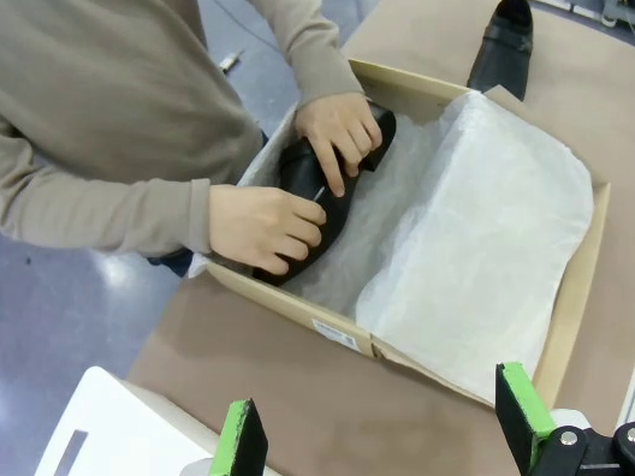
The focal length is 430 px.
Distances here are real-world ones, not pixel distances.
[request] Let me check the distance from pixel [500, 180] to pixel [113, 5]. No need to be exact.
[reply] 46 centimeters
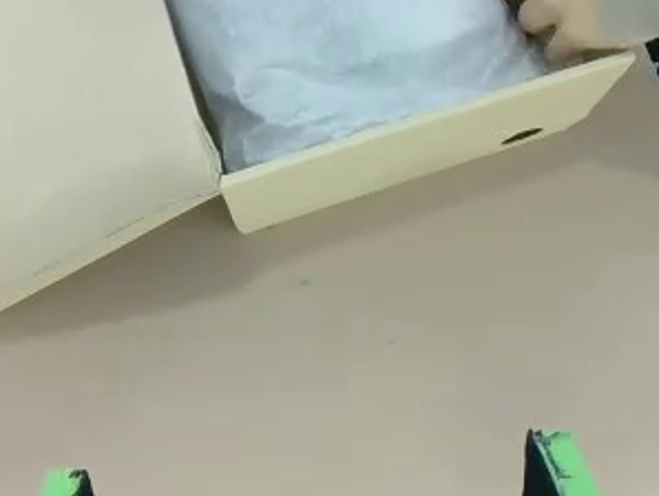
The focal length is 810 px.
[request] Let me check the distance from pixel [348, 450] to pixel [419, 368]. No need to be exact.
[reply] 6 centimeters
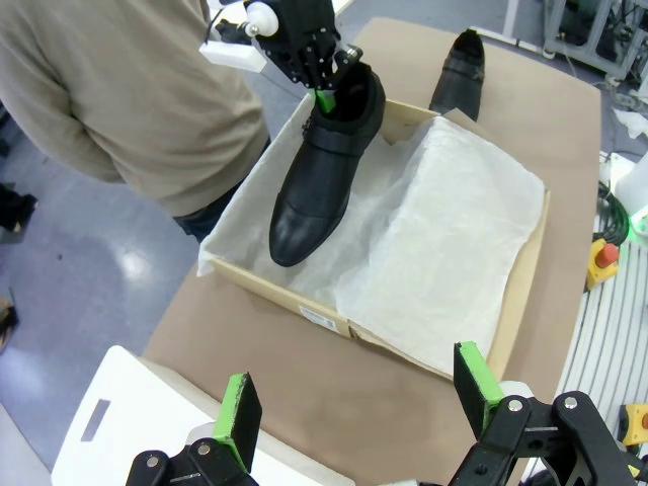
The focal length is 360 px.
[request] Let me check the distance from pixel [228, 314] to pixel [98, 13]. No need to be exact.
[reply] 48 centimeters
